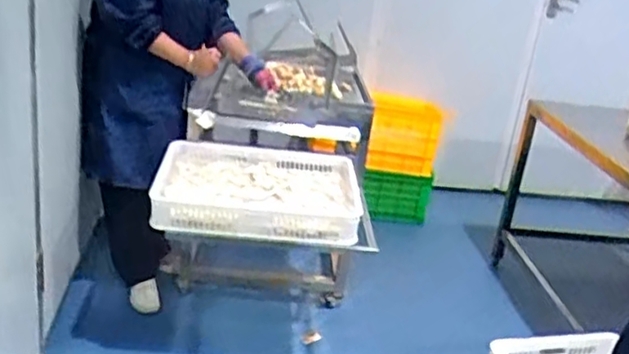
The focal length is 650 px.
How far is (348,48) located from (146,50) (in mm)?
861

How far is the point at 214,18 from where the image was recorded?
6.603 ft

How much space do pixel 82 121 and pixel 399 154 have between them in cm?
138.2

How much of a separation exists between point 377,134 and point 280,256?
71.2 cm

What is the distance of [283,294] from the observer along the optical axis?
2.363 m

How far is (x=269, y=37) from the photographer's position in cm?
231.1

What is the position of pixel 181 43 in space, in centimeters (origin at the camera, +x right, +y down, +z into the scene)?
(-41.2, -41.4, 201.1)

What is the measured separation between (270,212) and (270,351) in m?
0.649

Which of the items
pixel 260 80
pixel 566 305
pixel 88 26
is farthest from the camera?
pixel 566 305

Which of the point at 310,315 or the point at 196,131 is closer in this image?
the point at 196,131

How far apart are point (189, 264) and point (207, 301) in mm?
218

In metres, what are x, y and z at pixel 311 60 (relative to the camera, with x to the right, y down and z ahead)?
(-0.010, -0.425, 2.369)

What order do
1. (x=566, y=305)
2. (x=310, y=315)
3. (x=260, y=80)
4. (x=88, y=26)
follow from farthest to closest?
(x=566, y=305), (x=310, y=315), (x=260, y=80), (x=88, y=26)

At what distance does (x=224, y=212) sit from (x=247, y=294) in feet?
2.049

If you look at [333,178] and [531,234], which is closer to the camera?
[333,178]

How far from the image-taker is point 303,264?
243.0 centimetres

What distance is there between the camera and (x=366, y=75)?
2671 millimetres

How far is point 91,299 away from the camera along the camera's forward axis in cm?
219.5

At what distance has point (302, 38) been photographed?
7.825 ft

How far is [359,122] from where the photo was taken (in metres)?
2.045

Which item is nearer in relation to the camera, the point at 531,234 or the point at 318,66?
the point at 318,66

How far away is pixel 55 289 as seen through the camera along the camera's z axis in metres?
2.191

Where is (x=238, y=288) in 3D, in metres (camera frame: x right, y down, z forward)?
(-0.270, 0.394, 2.292)
